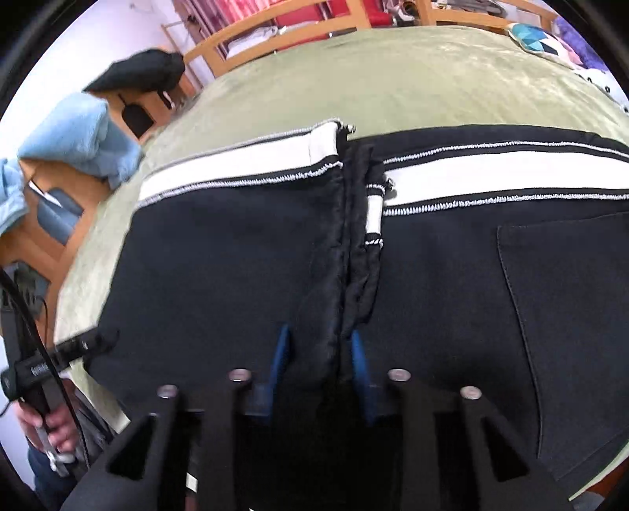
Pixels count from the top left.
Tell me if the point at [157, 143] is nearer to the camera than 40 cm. Nope.
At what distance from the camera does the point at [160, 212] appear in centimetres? 19.1
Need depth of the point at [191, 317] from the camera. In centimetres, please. 15.1
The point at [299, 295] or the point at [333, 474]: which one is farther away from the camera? point at [299, 295]
